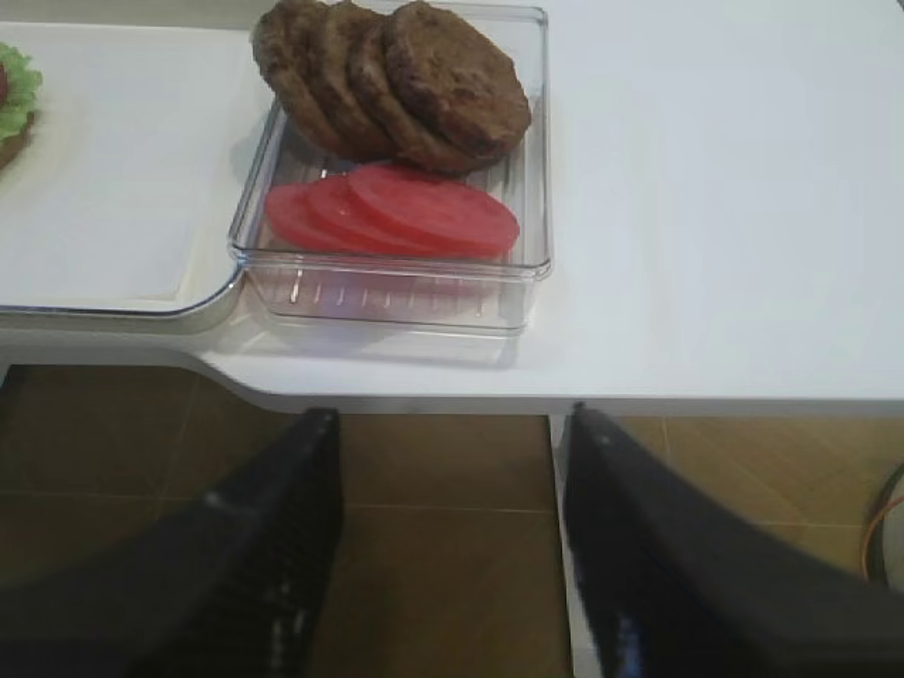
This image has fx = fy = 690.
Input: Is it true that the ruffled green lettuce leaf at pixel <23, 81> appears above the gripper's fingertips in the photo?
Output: Yes.
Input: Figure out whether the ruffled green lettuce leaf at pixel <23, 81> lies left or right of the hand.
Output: Left, I think.
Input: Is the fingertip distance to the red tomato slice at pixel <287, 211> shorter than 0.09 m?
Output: no
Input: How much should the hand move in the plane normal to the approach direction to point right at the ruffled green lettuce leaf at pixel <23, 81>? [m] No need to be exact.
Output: Shift 0.23 m left and 0.05 m up.
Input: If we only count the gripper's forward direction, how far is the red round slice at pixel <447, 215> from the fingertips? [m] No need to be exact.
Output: 0.21 m or so.
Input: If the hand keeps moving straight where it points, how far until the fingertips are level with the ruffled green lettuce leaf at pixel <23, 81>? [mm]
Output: I'd say 297 mm.
